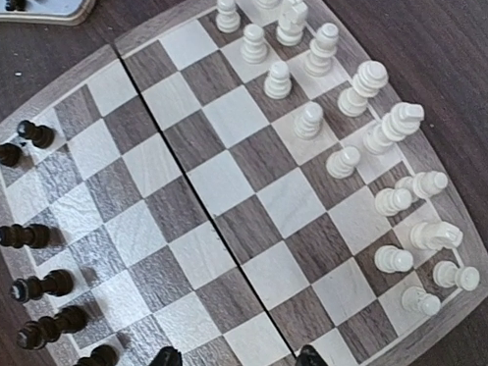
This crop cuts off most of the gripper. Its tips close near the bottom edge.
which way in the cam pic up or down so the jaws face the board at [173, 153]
To aim directly at the board at [173, 153], the end effector must shift, in its own camera frame, up.
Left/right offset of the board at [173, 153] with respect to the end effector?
The side-to-side move that centers the gripper on the board at [173, 153] is 3.7 cm left.
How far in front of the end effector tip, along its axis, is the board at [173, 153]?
The gripper's remaining advance to be level with the board at [173, 153] is 12.5 cm.
